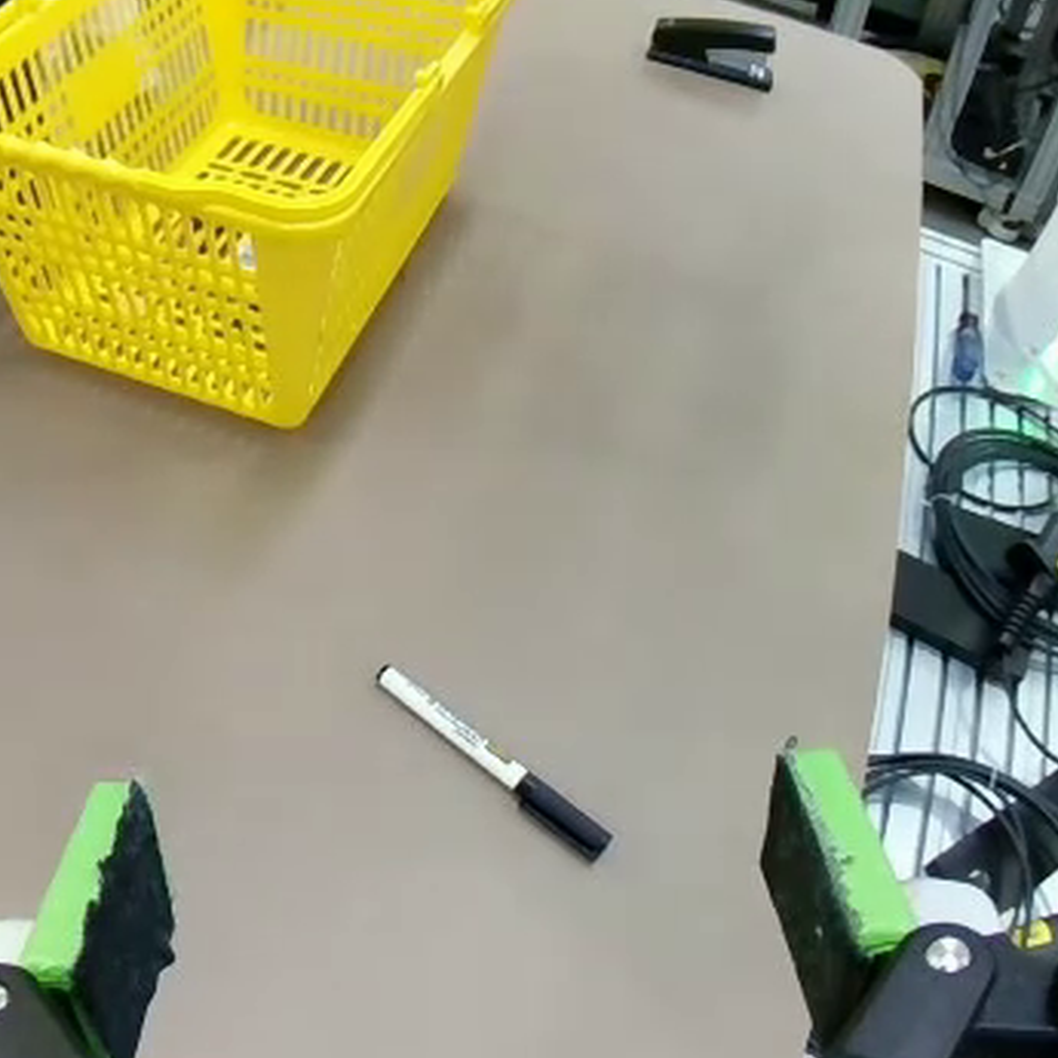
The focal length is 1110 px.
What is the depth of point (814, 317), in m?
0.74
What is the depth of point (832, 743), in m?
0.53
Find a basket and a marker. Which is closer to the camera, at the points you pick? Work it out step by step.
Basket: at (200, 142), depth ~ 79.9 cm
Marker: at (541, 801), depth ~ 49.0 cm
Compare the depths: 49.0 < 79.9
Answer: marker
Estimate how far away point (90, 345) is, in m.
0.63
